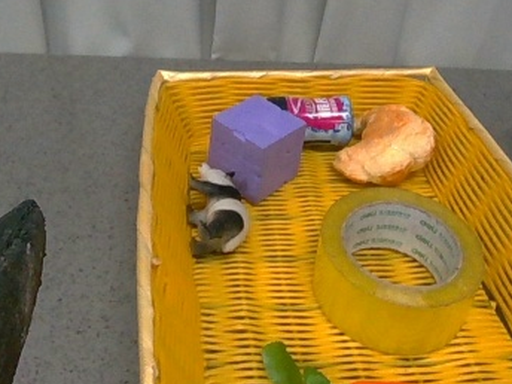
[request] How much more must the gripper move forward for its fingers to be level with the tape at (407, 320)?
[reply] 17.5 cm
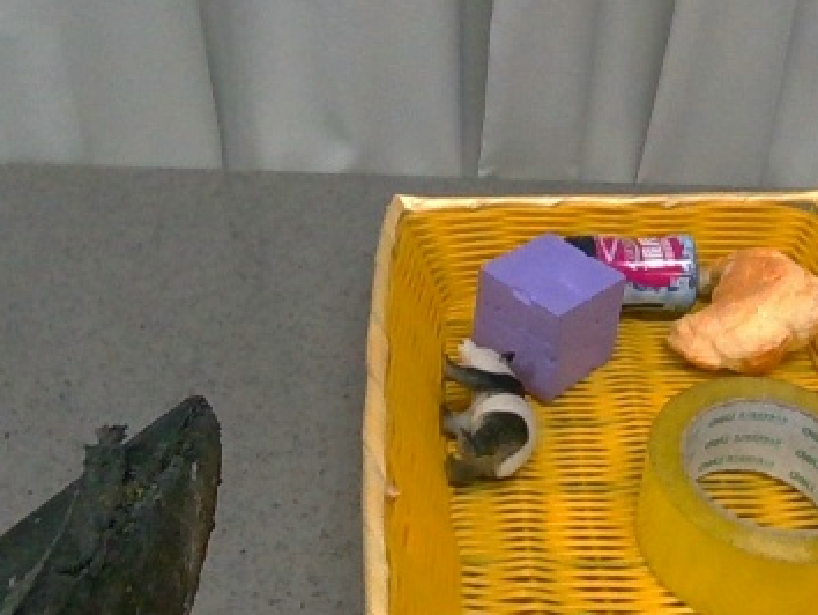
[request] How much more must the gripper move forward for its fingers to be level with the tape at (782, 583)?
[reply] 17.5 cm
